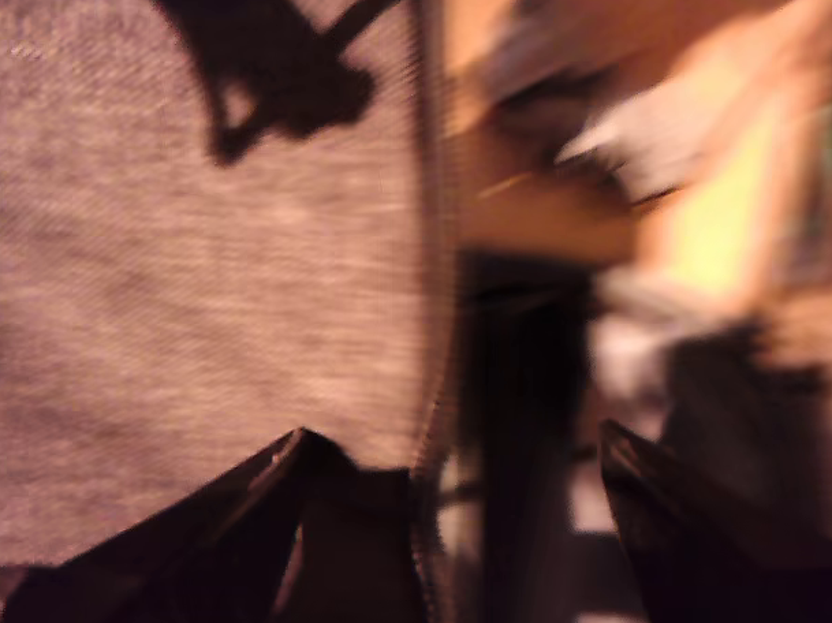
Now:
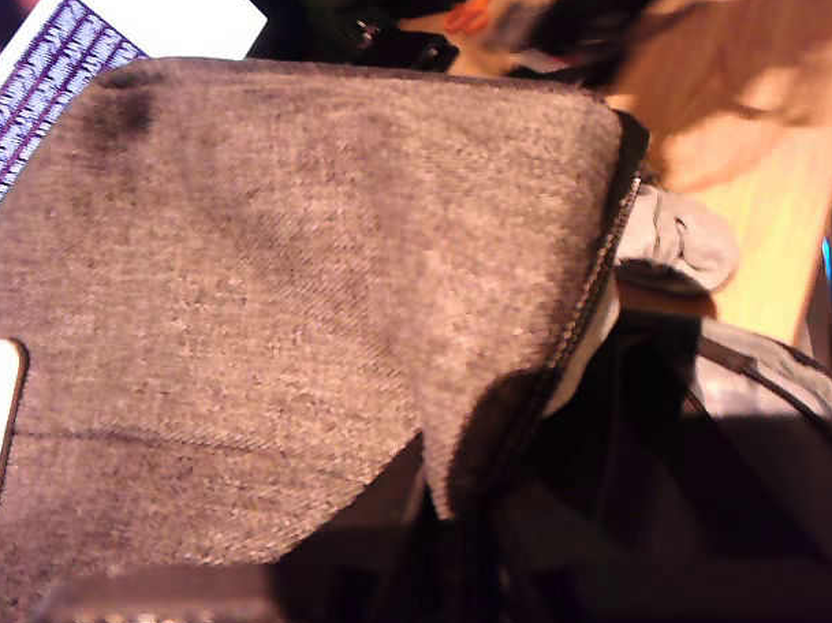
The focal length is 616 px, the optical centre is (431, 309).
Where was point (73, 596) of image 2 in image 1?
on the gripper
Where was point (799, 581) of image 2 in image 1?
on the gripper
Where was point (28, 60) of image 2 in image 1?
out of view
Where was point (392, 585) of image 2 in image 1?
on the gripper
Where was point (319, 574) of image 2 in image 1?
on the gripper
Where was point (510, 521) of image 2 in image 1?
on the gripper
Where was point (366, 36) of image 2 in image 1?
out of view
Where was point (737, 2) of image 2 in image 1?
out of view
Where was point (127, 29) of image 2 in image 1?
out of view
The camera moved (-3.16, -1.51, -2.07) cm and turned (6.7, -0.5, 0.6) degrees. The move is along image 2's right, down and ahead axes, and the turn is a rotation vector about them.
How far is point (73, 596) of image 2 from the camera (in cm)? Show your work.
Same point in image 1: it moves with the camera, so can't triangulate
Depth ≈ 5.6 cm
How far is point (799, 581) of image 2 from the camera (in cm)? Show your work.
Same point in image 1: it moves with the camera, so can't triangulate
Depth ≈ 5.5 cm
